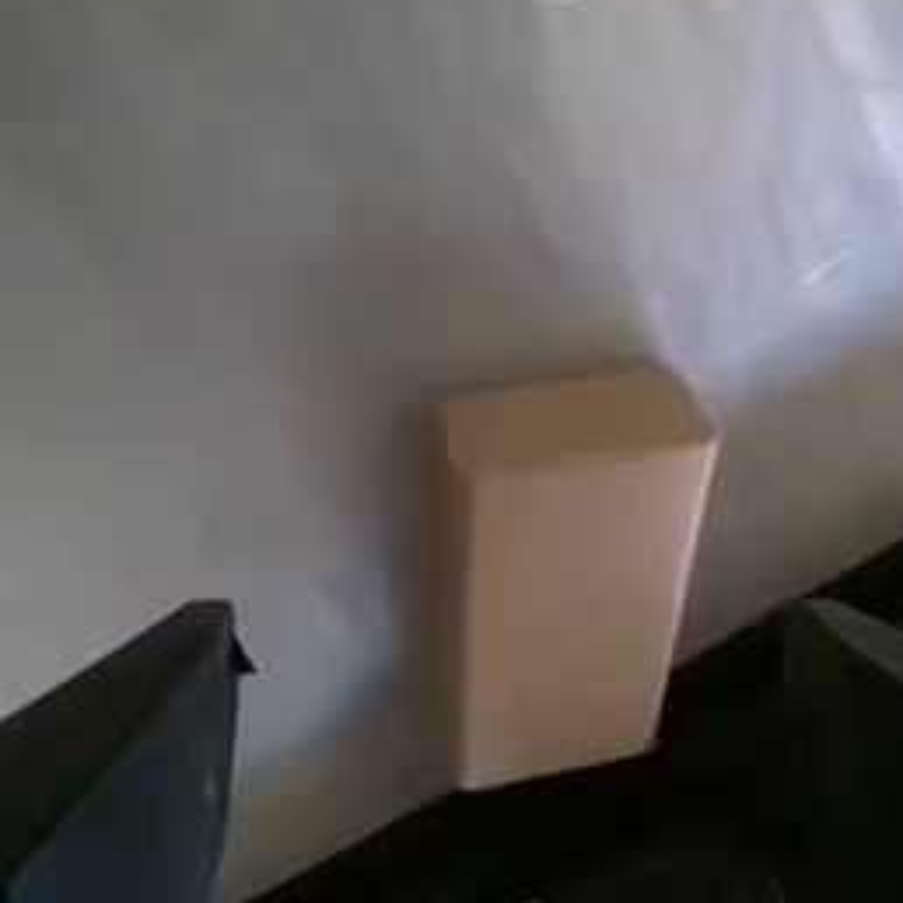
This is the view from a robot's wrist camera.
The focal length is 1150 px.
How wide is the tan block at (582, 453) from the gripper's point of view? Round it. Answer in a sentence.
In reality, the tan block at (582, 453) is 0.03 metres wide.
